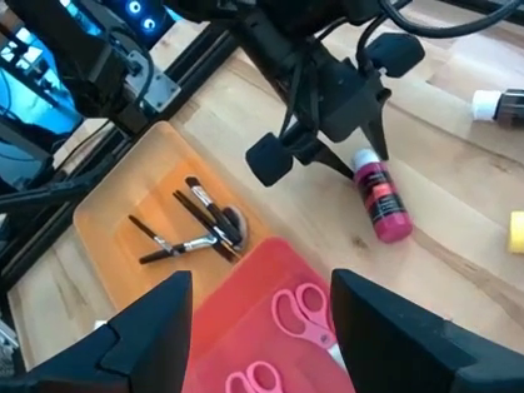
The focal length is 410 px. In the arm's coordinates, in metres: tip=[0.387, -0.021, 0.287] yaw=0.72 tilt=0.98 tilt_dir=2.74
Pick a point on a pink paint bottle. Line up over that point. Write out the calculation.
Pink paint bottle: at (389, 217)
Spot straight below the gripper: (441, 390)
Error right in the image ≈ -0.007 m
Error up in the image ≈ 0.146 m
Image right, in the arm's axes = (cos(yaw), sin(yaw)) = (cos(0.72), sin(0.72)) = (0.752, 0.659)
Image up, in the arm's axes = (-sin(yaw), cos(yaw)) = (-0.659, 0.752)
Move = error right × image right + error up × image up = -0.007 × (0.752, 0.659) + 0.146 × (-0.659, 0.752) = (-0.101, 0.105) m
New position = tip + move = (0.387, -0.021) + (-0.101, 0.105) = (0.286, 0.084) m
Length of the move = √((-0.101)² + 0.105²) = 0.146 m
Lined up before the move (within 0.02 m)? 0.146 ≥ 0.02, so no
